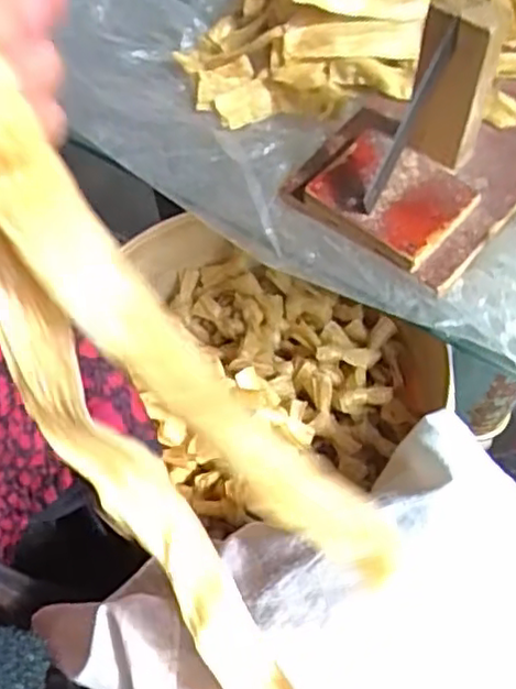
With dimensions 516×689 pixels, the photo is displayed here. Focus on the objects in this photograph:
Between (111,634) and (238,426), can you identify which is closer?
(238,426)

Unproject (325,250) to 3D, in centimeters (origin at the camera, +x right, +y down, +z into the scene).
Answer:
(3.9, -5.3, 42.7)

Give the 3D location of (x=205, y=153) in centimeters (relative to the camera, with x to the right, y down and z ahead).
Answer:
(-3.3, -11.9, 47.9)

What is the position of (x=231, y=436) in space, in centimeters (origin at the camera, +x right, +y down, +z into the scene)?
(-0.9, 3.0, 23.3)

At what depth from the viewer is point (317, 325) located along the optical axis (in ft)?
2.095

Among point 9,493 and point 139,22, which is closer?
point 9,493

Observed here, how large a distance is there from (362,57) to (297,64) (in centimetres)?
4.3

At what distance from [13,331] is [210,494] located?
0.326 meters

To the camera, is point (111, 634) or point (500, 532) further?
point (500, 532)

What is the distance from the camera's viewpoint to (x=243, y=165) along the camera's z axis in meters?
0.467

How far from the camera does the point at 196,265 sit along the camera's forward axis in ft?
2.153

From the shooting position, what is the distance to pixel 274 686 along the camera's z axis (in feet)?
0.938

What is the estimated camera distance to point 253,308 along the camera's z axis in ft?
2.078

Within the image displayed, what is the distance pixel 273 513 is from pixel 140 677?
5.04 inches

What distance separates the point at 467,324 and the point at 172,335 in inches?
8.93

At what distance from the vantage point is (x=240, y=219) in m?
0.450

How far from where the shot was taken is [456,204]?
42.4 cm

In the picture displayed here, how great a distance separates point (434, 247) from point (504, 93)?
13.1 cm

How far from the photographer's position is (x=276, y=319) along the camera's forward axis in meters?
0.639

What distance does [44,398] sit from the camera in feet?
0.840

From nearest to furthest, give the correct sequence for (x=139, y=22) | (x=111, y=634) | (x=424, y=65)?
(x=111, y=634)
(x=424, y=65)
(x=139, y=22)

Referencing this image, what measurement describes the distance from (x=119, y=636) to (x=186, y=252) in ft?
1.239

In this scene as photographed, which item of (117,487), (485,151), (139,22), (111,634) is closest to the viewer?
(117,487)
